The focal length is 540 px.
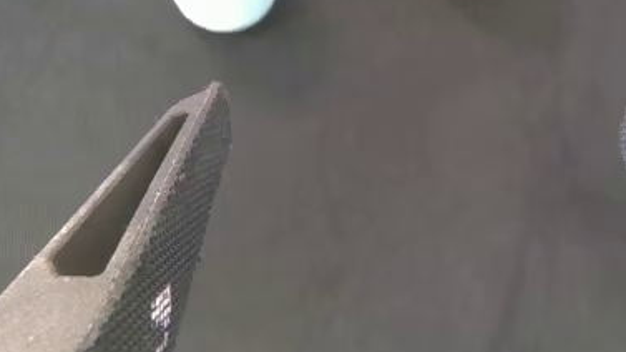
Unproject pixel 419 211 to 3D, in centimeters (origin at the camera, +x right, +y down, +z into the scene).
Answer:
(6.3, 2.1, 31.6)

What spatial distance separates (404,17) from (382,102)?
6.3cm

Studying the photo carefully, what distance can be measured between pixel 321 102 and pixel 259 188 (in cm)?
6.5

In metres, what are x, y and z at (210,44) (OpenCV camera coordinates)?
(-0.066, -0.086, 0.357)

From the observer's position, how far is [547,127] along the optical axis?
1.052 feet

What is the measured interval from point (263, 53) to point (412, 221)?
14.4cm

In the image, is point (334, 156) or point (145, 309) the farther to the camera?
point (334, 156)

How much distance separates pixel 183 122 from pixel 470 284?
23.0 cm

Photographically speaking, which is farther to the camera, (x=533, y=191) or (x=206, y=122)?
(x=533, y=191)

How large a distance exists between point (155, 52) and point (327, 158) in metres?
0.13

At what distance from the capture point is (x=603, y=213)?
0.997ft

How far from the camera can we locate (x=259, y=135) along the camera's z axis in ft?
1.11

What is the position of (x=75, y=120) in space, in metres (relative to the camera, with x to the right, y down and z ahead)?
(-0.144, -0.035, 0.352)

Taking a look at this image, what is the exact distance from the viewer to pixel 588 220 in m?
0.30

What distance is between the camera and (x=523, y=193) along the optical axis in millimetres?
312

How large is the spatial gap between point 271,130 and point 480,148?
0.13 meters

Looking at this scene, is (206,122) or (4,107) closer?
(206,122)

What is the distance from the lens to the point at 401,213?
1.040ft

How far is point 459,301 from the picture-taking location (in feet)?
0.99

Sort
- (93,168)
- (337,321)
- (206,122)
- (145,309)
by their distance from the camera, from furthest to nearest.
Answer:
1. (93,168)
2. (337,321)
3. (206,122)
4. (145,309)

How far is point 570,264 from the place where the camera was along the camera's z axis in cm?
29.9

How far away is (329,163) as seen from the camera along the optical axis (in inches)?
12.95

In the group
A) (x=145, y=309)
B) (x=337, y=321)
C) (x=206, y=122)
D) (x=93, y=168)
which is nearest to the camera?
(x=145, y=309)
